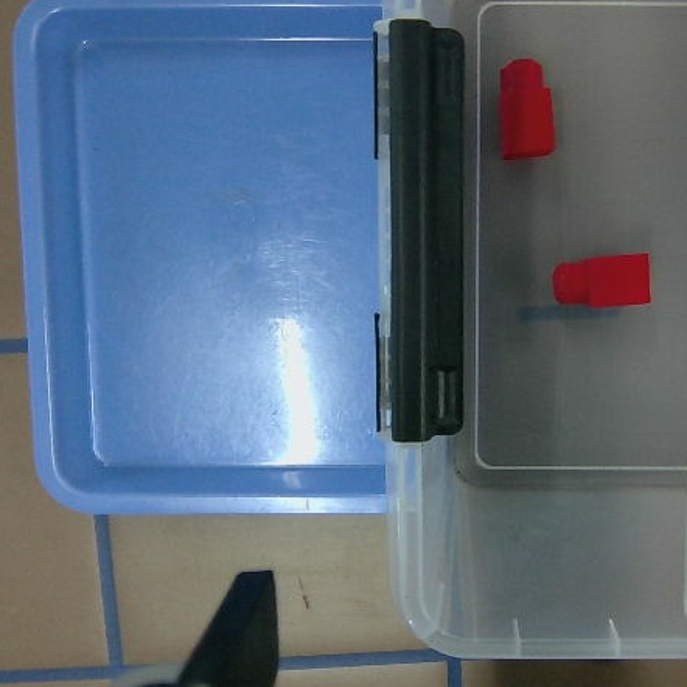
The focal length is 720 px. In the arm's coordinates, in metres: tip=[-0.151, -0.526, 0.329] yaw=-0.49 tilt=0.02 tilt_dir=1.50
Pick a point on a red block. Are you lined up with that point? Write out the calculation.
Red block: pixel (599, 282)
Where the gripper would land: (467, 358)
Offset right in the image ≈ 0.081 m
Offset up in the image ≈ 0.052 m
Image right, in the arm's axes = (cos(yaw), sin(yaw)) = (cos(-0.49), sin(-0.49)) = (0.882, -0.471)
Image up, in the arm's axes = (-sin(yaw), cos(yaw)) = (0.471, 0.882)
Move = offset right · image right + offset up · image up = 0.081 · (0.882, -0.471) + 0.052 · (0.471, 0.882) = (0.096, 0.008) m
New position = tip + move = (-0.151, -0.526) + (0.096, 0.008) = (-0.055, -0.518) m
Distance to move = √(0.096² + 0.008²) = 0.096 m
Lined up (within 0.02 m)? 0.096 ≥ 0.02, so no
